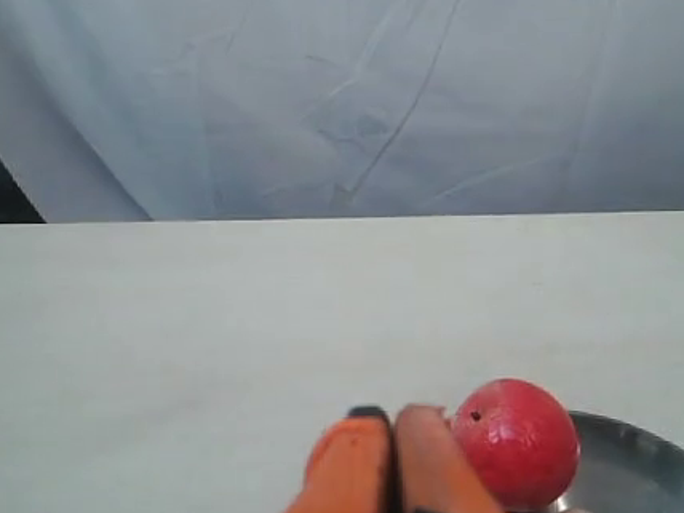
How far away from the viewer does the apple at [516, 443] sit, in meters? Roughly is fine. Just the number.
0.47
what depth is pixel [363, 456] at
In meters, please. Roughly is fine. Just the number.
0.10
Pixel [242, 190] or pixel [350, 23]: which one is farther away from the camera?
pixel [242, 190]
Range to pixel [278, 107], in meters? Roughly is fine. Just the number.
0.80
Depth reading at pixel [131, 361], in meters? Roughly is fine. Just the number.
0.60
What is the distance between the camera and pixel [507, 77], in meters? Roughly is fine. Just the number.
0.80
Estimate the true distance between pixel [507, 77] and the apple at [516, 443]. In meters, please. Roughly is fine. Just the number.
0.45
